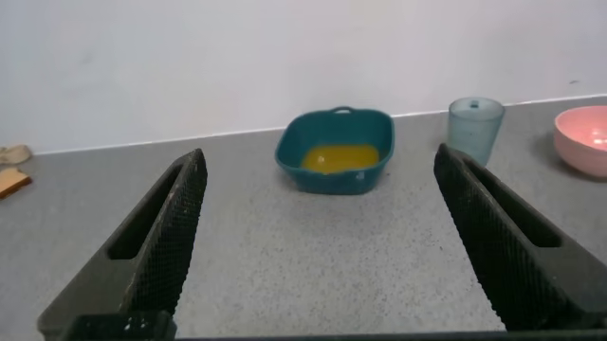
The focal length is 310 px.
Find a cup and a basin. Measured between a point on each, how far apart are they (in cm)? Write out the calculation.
Cup: pixel (475, 128), depth ≈ 49.9 cm
Basin: pixel (289, 156), depth ≈ 61.0 cm
Gap across the image ≈ 31.1 cm
Depth gap = 61.0 - 49.9 = 11.1 cm
Straight-line distance = √(gap across the image² + depth gap²) = √(31.1² + 11.1²) = 33.0 cm
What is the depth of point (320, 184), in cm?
54.0
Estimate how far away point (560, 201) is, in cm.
46.6
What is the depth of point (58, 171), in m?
0.836
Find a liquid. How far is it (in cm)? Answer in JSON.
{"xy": [339, 156], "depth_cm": 65.4}
